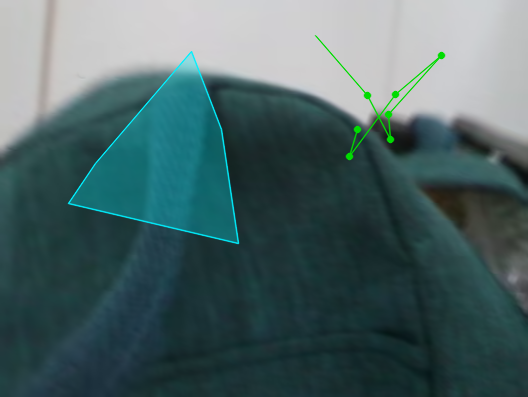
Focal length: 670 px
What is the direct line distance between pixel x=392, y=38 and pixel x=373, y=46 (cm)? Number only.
3.4
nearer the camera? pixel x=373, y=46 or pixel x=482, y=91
pixel x=373, y=46
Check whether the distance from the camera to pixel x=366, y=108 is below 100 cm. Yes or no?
yes
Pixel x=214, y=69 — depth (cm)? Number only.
51.8
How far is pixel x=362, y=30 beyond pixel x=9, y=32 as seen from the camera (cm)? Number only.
24.1
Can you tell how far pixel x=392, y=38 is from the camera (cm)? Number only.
68.4
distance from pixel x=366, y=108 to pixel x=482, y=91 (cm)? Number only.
23.8
